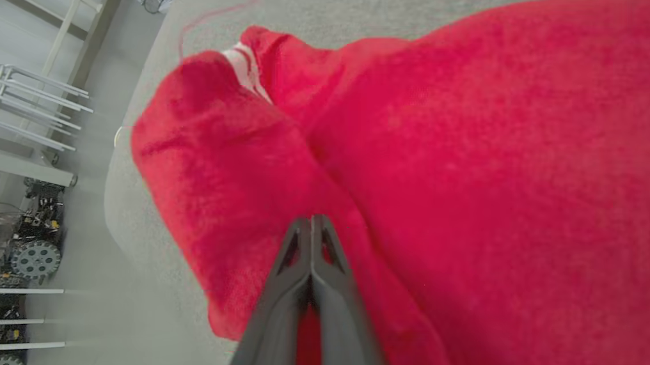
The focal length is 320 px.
Is the spot at pixel column 86, row 261 less than 3.3 m out from the lens? Reply YES or NO.

YES.

Is the spot at pixel column 68, row 293 less than 0.7 m out from the lens? Reply YES or NO.

NO.

Is the spot at pixel column 327, row 40 less than 0.1 m out from the lens? Reply YES or NO.

NO.

Is the spot at pixel column 183, row 170 less than 0.2 m out from the lens? Reply YES or NO.

YES.

Is the spot at pixel column 95, row 92 less than 0.8 m out from the lens? Reply YES or NO.

NO.

Is the spot at pixel column 14, row 77 less than 3.4 m out from the lens? Reply YES or NO.

YES.

The spot at pixel column 327, row 40 is how far from the spot at pixel column 68, row 293? Roughly is fine. Use a full sentence.

The straight-line distance between the spot at pixel column 68, row 293 and the spot at pixel column 327, row 40 is 2.0 m.

Is the spot at pixel column 133, row 43 less than 3 m away from where the picture was taken? Reply YES or NO.

YES.

